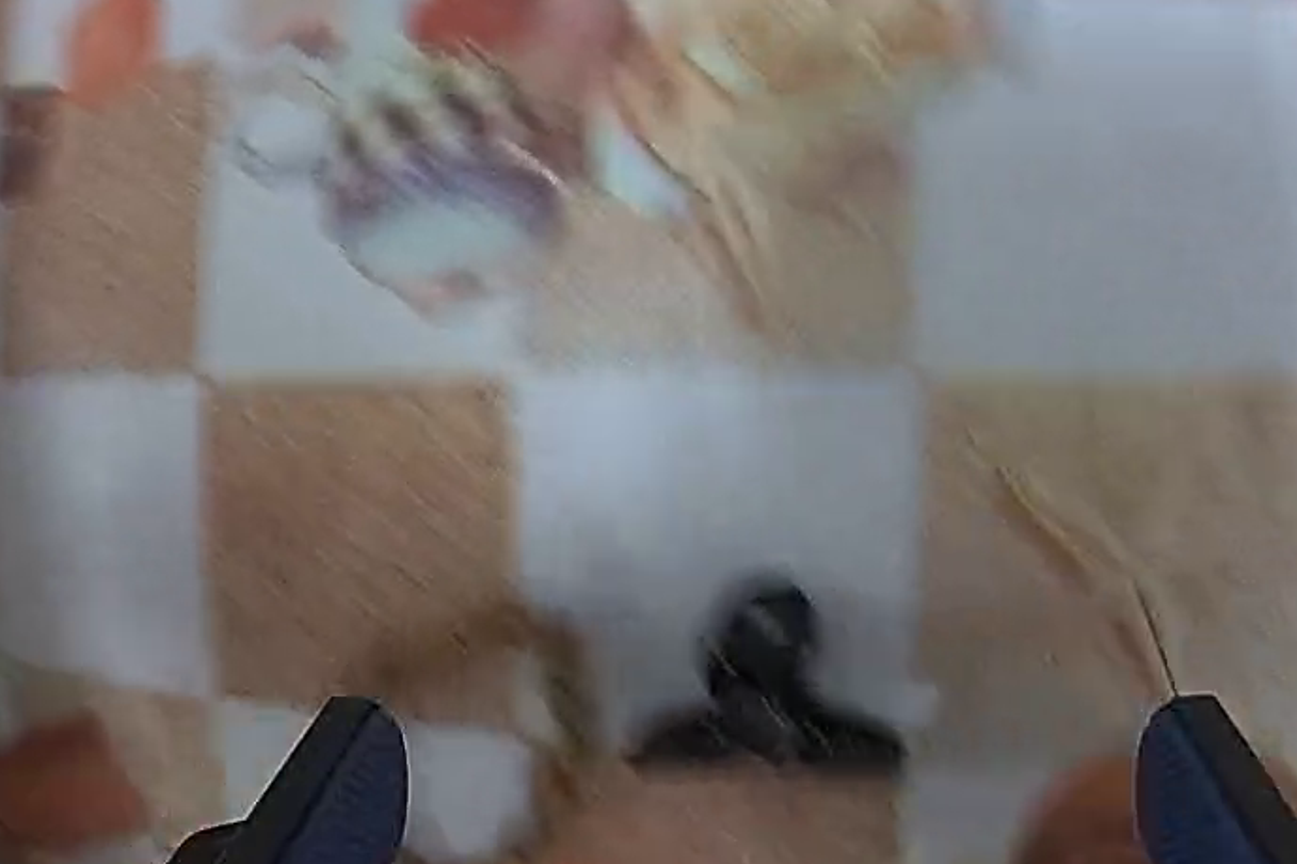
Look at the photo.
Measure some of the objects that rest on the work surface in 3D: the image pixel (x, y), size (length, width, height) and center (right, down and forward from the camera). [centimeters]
1. black hair claw clip: [759, 654]; [4.2, 2.9, 1.6]; [1.7, 3.9, 17.7] cm

